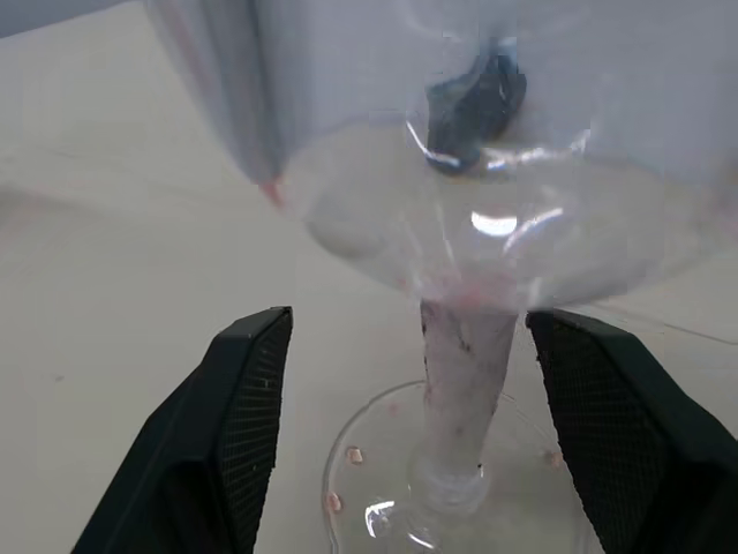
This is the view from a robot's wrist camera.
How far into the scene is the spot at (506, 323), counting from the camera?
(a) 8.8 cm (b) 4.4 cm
a
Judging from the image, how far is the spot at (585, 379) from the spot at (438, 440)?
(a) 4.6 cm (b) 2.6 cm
a
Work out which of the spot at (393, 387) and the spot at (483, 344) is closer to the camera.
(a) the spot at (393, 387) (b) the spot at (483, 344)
b
